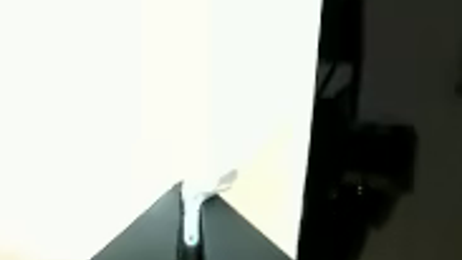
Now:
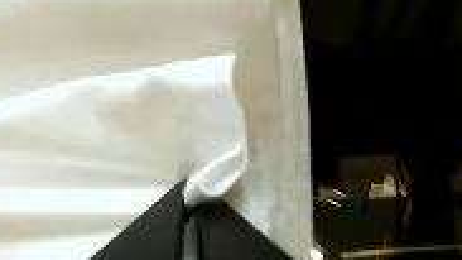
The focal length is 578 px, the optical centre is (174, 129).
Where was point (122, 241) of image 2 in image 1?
on the gripper
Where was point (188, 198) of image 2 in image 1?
moved
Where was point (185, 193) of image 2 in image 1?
moved
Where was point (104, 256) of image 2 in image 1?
on the gripper
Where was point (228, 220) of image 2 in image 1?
on the gripper
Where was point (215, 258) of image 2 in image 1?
on the gripper
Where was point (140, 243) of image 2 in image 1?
on the gripper
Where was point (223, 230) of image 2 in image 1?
on the gripper
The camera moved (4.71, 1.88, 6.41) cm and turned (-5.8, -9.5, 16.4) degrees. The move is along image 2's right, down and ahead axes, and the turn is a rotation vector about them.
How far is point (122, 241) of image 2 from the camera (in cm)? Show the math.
In image 1: it moves with the camera, so can't triangulate
Depth: about 12.4 cm
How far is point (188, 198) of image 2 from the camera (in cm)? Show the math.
In image 1: it moved, so can't triangulate
Depth: about 15.1 cm
